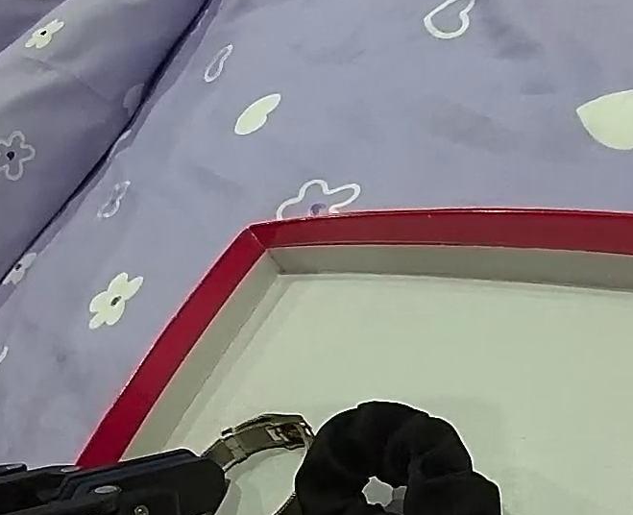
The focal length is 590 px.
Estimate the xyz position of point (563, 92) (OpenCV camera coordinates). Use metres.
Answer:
(0.108, -0.082, 0.252)

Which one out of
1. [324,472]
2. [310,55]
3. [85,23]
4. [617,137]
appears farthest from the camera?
[85,23]

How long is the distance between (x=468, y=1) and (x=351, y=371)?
0.796 ft

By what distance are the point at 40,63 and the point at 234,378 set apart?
18.45 inches

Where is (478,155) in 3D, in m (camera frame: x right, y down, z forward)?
(0.069, -0.048, 0.256)

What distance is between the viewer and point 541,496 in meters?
0.130

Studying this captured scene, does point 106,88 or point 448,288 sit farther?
point 106,88

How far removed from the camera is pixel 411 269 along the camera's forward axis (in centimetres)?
22.0

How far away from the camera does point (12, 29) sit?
676 mm

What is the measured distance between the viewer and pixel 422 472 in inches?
5.04

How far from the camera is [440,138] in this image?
0.277m

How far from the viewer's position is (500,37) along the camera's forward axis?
294 millimetres

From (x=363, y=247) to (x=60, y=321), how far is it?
246mm

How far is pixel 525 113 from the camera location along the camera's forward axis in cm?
25.7

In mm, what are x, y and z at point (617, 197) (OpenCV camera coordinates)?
(107, -27, 198)

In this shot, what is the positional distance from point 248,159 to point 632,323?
26.4 centimetres

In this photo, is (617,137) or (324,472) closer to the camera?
(324,472)

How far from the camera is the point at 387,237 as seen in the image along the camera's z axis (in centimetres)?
22.1

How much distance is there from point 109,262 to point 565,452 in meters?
0.332

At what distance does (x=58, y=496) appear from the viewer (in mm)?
162

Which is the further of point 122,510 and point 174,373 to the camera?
point 174,373

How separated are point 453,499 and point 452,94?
0.738 ft

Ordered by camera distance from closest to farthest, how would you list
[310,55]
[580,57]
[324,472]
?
1. [324,472]
2. [580,57]
3. [310,55]
